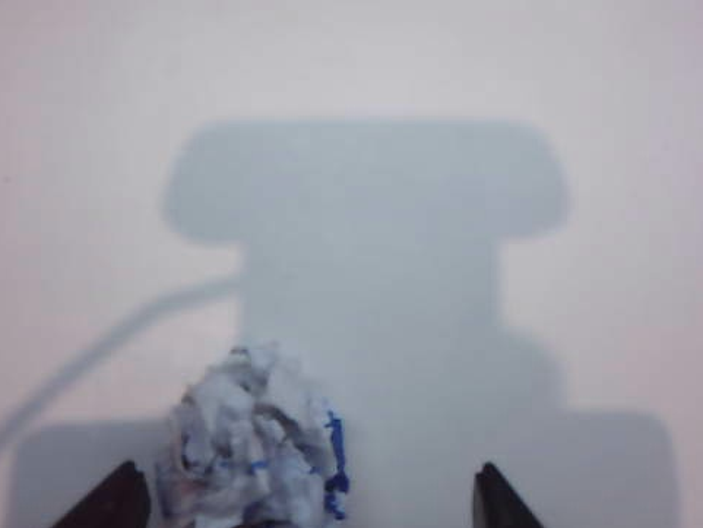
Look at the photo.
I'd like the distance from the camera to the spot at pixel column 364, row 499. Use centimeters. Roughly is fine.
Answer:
14cm.
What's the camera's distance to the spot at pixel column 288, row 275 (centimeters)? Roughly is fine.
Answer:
14cm.
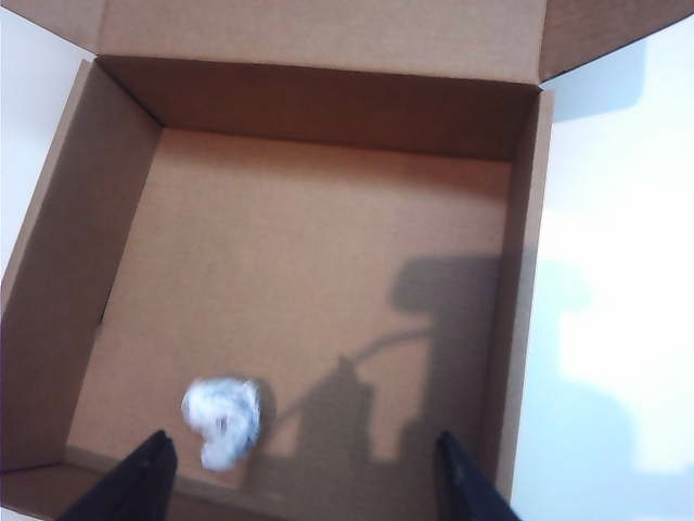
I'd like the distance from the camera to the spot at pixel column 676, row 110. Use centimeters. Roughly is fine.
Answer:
23cm.
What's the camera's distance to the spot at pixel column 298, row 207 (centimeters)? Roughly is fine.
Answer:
25cm.
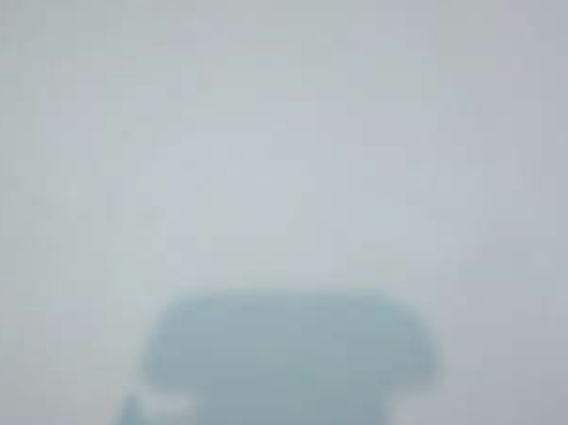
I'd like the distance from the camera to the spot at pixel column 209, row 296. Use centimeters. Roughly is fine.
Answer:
28cm.
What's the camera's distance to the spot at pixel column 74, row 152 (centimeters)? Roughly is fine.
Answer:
29cm.
